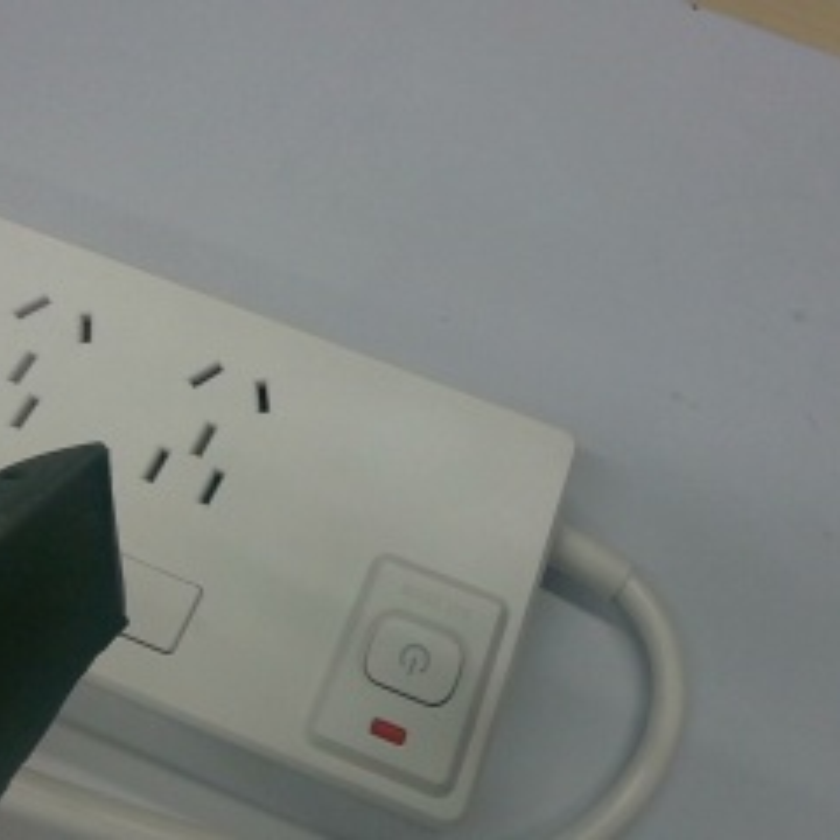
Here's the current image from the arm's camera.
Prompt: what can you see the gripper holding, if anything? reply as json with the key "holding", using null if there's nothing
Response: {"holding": null}

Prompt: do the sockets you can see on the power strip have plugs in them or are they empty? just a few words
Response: empty, nothing plugged in

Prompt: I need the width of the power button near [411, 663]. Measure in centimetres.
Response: 1.8cm, roughly.

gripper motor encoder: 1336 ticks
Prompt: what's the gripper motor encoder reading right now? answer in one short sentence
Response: the gripper motor encoder reads 1336 ticks.

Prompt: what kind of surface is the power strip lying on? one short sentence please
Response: it's lying on a plain, pale grey-blue surface.

